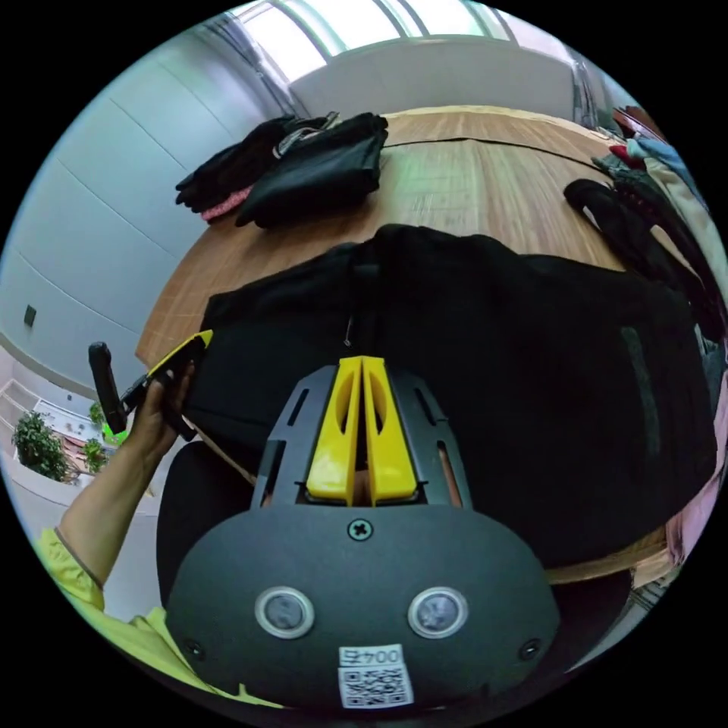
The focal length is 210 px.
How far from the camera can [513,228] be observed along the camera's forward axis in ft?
0.642

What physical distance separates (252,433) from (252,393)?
0.044 metres

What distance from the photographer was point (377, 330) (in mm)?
187

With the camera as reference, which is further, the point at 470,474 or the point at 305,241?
the point at 305,241

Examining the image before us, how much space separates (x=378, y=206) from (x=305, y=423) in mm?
364

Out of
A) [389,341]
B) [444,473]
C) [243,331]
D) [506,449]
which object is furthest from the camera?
[243,331]

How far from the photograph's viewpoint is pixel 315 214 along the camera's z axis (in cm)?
34.5

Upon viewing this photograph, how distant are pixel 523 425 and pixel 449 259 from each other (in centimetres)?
15.7

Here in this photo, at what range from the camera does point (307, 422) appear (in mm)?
80

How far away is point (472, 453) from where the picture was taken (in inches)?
5.16

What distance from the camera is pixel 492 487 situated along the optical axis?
11.8cm

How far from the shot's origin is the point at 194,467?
25.1 cm

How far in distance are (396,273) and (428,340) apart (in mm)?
78

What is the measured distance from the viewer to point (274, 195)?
299mm

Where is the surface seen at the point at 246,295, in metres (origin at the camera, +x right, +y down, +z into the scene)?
(-0.182, -0.117, 0.283)

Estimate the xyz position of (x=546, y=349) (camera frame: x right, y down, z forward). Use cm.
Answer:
(13.7, -1.7, 12.6)

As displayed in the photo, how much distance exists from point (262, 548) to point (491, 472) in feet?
0.468

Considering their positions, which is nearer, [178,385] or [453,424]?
[453,424]

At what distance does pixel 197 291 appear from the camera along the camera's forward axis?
0.439 metres

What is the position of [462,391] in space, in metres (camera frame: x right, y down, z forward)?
(0.071, 0.015, 0.146)

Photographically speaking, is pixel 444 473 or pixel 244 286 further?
pixel 244 286

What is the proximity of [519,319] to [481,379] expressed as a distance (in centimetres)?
6.0

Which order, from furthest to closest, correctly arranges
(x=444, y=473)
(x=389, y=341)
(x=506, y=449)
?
(x=389, y=341), (x=506, y=449), (x=444, y=473)
